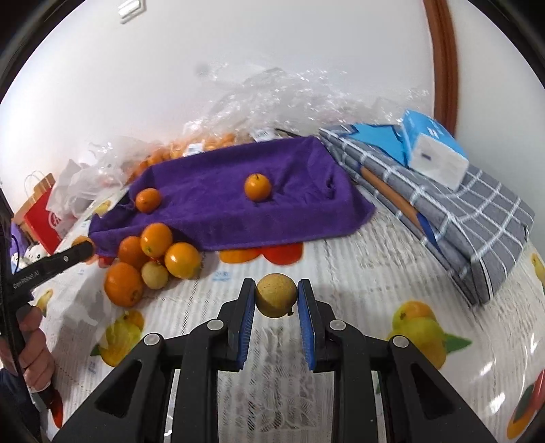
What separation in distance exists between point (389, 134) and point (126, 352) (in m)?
0.472

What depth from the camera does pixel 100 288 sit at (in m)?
0.183

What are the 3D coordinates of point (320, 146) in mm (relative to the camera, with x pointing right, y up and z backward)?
(65, 129, -293)

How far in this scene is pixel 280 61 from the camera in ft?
1.212

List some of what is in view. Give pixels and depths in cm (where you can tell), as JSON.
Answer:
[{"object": "folded grey checked cloth", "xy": [470, 218]}, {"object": "purple towel", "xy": [221, 211]}, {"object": "small round yellowish fruit", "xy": [276, 296], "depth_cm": 10.6}]

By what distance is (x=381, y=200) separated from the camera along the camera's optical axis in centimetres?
22.3

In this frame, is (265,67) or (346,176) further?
(265,67)

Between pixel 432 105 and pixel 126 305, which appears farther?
pixel 432 105

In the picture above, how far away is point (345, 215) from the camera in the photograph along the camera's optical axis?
7.31 inches

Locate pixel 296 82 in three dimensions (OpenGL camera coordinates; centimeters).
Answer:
(4.4, 33.3, -37.9)

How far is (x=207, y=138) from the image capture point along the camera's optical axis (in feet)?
1.346

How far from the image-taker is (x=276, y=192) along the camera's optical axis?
259mm

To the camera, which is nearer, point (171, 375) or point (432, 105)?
point (171, 375)

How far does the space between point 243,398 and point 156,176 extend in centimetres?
39.1

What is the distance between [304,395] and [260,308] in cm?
6.4

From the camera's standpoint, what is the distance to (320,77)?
0.381 meters

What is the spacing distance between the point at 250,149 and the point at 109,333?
13.35 inches

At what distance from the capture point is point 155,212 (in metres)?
0.275
